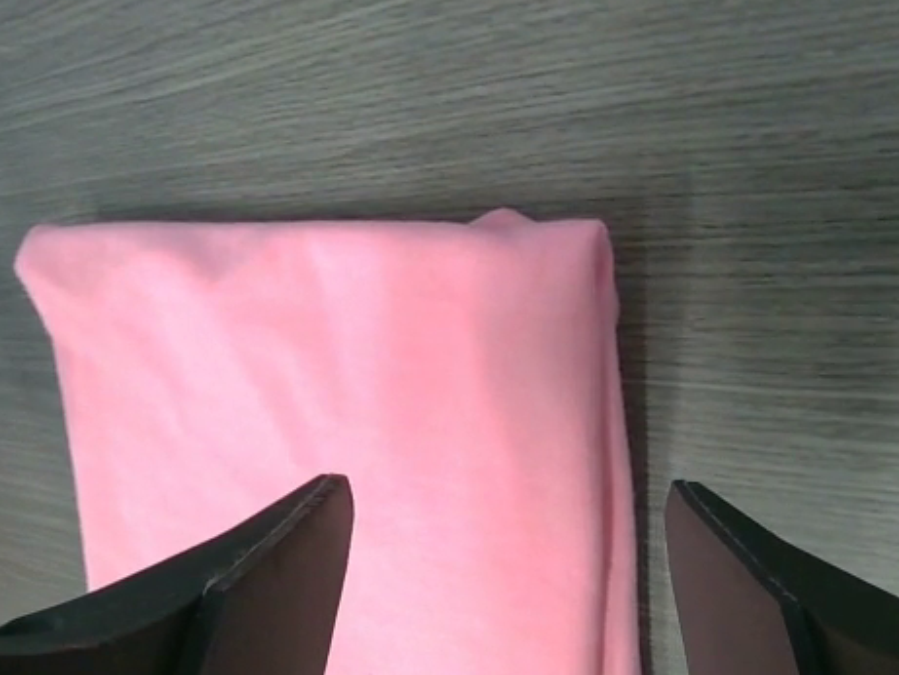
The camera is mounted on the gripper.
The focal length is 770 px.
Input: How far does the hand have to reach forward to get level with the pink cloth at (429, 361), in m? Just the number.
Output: 0.051
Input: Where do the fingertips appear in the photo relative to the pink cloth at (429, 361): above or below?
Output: Below
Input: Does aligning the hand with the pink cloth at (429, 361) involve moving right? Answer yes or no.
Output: No
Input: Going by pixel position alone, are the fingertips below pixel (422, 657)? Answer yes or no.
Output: No
